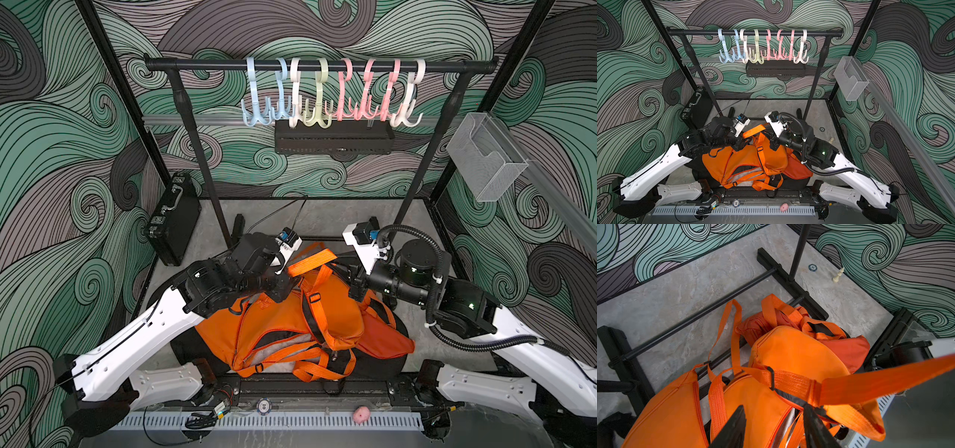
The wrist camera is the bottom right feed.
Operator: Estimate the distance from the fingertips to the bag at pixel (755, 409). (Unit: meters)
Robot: Roughly 0.218 meters.
